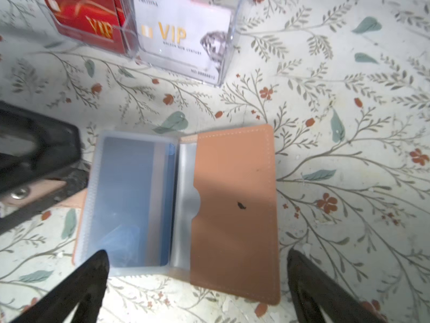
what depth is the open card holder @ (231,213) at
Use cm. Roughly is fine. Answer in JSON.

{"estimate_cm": 13}

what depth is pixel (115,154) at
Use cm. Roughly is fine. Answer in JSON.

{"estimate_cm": 13}

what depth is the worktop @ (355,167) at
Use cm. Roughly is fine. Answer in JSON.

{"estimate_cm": 17}

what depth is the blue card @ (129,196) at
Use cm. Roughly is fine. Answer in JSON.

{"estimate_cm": 13}

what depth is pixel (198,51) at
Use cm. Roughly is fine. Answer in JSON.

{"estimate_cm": 16}

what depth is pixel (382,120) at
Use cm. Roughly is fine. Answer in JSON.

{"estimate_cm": 18}

